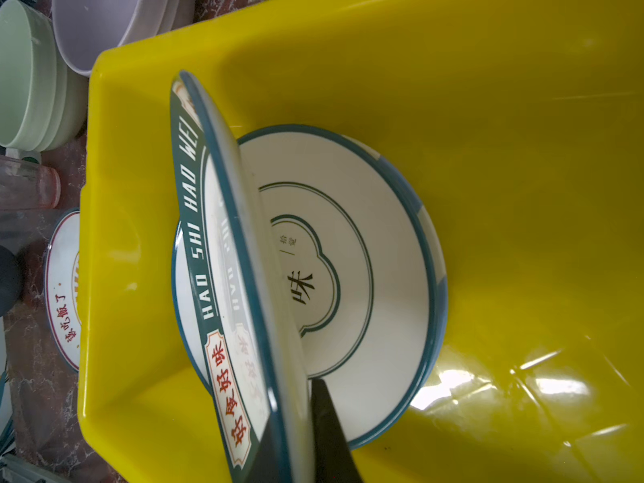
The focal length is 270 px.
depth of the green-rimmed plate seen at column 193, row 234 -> Looks like 16.3 cm.
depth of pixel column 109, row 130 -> Looks like 17.2 cm.
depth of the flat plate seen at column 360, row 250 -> Looks like 14.3 cm.
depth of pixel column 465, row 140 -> Looks like 16.4 cm.
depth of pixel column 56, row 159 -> Looks like 38.3 cm.
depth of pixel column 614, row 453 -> Looks like 14.8 cm.
